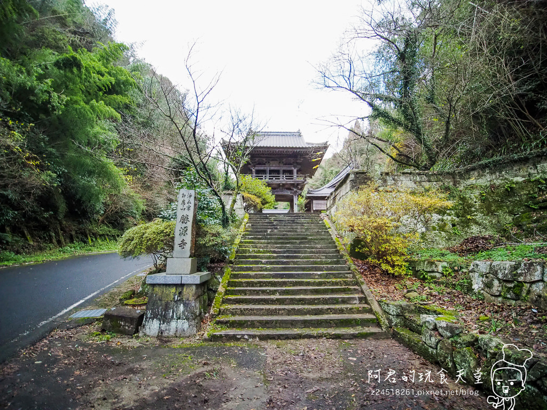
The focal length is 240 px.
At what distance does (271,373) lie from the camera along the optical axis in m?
2.95

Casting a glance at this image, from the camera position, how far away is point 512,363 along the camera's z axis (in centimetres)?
219

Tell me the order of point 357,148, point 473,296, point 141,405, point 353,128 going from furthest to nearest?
point 357,148, point 353,128, point 473,296, point 141,405

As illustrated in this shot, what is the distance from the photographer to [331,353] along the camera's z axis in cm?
342

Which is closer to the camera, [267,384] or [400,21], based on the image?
[267,384]

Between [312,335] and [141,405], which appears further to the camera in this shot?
[312,335]

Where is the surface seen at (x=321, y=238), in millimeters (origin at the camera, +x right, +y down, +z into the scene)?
(1489, 1057, 7410)

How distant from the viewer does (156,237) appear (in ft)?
16.0

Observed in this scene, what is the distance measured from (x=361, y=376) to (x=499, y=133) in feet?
22.0

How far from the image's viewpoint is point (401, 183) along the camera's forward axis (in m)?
6.57

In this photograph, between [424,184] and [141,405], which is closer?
[141,405]

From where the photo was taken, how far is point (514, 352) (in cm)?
222

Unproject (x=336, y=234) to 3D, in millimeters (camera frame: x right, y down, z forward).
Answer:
(2003, 938, 7527)

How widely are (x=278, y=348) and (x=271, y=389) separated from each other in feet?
3.05

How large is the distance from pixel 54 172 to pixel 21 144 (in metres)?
1.92

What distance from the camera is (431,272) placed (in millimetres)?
4773

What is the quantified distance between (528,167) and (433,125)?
11.3 ft

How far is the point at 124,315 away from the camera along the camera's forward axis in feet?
13.1

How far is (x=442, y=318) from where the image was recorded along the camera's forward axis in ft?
10.2

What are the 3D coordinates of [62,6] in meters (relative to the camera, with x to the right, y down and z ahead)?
(-7.74, -7.27, 8.72)

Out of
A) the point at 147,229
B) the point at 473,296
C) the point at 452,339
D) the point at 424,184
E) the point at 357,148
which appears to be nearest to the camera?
the point at 452,339

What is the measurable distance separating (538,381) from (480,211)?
491 cm

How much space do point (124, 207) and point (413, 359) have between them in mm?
14731
